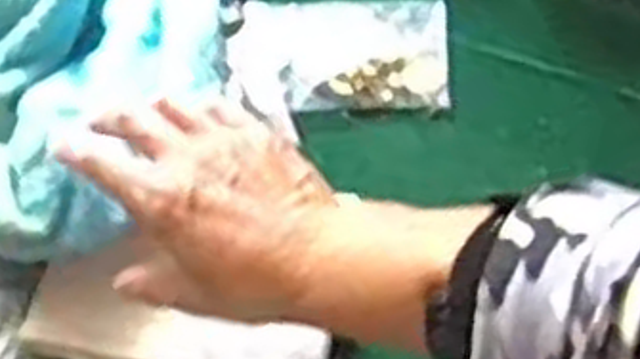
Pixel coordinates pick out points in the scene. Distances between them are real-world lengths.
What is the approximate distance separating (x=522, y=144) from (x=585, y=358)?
30.9 centimetres

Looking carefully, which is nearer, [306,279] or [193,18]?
[306,279]

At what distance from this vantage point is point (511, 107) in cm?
73.5

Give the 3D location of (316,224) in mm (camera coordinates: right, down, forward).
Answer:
(-2, 17, 531)

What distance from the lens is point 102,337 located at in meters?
0.640

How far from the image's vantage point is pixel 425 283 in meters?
0.483

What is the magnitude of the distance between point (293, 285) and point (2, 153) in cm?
19.4

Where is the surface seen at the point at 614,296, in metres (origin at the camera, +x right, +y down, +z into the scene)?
(0.088, 0.035, 0.418)

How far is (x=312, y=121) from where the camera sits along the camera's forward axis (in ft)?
2.397

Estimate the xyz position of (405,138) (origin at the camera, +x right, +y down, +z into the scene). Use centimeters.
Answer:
(4.5, -2.2, 72.3)

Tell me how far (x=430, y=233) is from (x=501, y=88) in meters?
0.257

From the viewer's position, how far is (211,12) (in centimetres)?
70.2

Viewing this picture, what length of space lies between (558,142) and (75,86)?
254mm

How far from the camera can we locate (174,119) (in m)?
0.575

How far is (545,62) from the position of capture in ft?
2.467

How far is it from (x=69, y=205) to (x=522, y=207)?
0.253 metres

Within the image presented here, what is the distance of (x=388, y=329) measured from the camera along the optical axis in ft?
1.641

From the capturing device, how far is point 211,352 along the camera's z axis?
24.90 inches

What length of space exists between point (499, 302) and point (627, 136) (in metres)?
0.308
